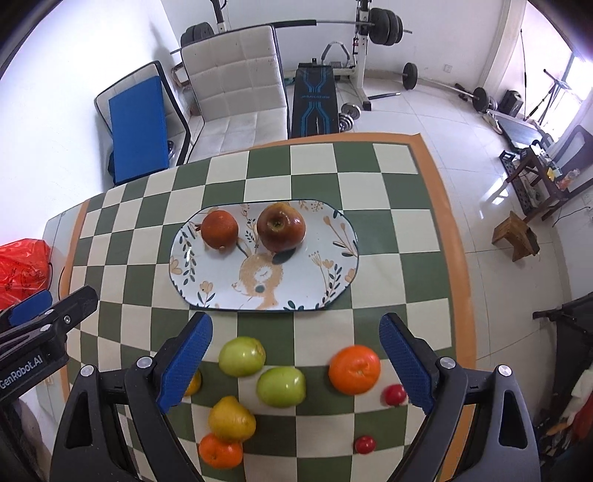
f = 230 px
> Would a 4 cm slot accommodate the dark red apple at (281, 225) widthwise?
no
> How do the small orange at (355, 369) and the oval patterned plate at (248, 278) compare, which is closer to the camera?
small orange
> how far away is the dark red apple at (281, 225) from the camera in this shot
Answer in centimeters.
27.7
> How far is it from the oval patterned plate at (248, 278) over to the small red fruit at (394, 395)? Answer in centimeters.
25.7
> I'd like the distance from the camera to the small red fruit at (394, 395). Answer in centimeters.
23.2
